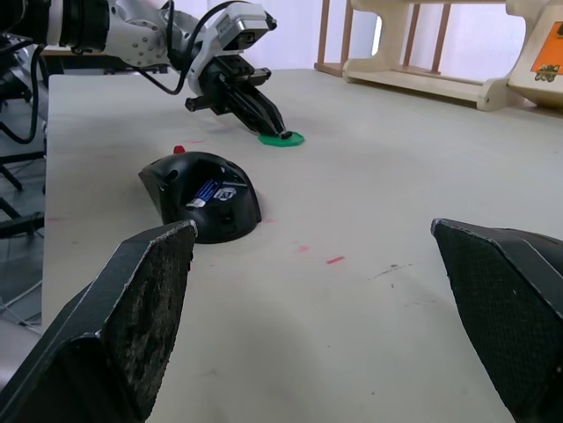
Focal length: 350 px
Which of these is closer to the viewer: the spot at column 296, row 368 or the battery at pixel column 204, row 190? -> The spot at column 296, row 368
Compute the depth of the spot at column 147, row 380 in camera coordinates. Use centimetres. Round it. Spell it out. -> Seven centimetres
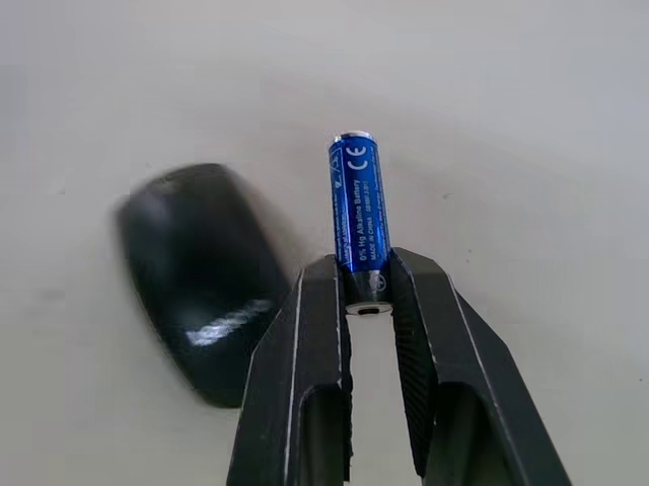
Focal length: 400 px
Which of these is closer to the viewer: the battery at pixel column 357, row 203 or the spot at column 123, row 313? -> The battery at pixel column 357, row 203
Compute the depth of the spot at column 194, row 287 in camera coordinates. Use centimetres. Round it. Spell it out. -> Fourteen centimetres
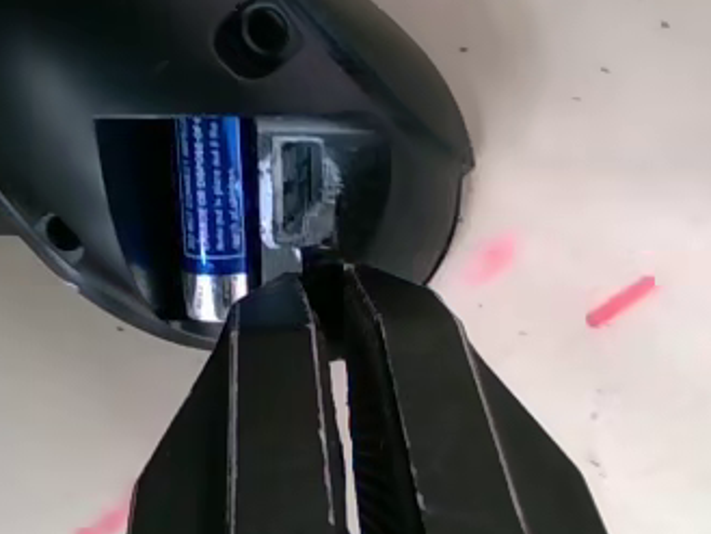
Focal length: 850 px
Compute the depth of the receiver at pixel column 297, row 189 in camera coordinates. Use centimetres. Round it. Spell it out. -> Eleven centimetres
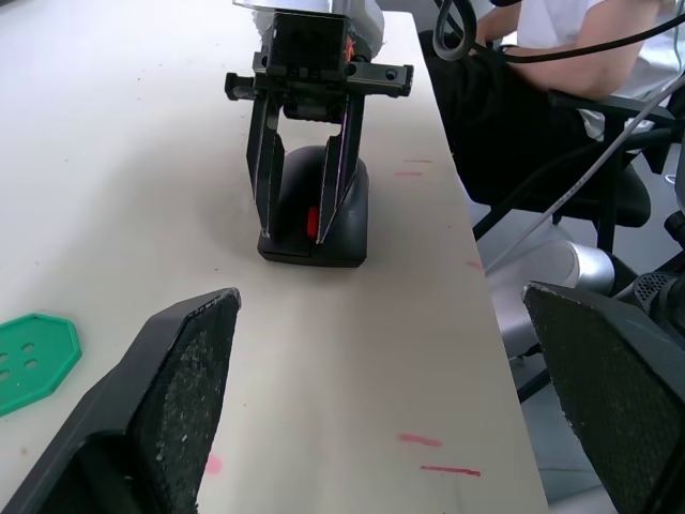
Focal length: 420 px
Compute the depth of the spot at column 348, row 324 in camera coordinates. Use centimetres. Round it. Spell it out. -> Twenty centimetres
